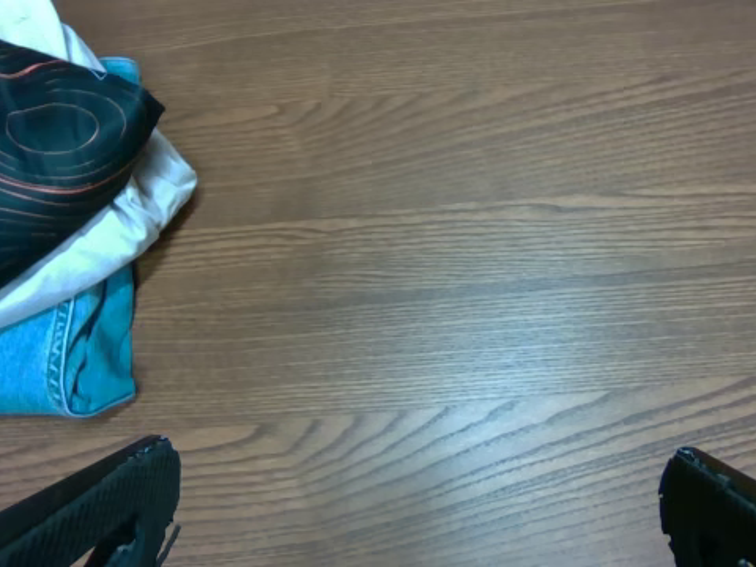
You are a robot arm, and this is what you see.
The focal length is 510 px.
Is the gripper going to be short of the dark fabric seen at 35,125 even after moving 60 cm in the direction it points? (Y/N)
N
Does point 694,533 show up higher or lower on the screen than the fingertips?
lower
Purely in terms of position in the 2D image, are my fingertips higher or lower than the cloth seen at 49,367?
lower
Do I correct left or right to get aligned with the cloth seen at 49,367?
left
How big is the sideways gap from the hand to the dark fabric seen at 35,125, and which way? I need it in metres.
left 0.24 m
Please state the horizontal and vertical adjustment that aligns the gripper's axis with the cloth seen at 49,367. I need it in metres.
left 0.25 m / down 0.12 m
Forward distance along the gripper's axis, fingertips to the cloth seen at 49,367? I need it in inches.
8 in
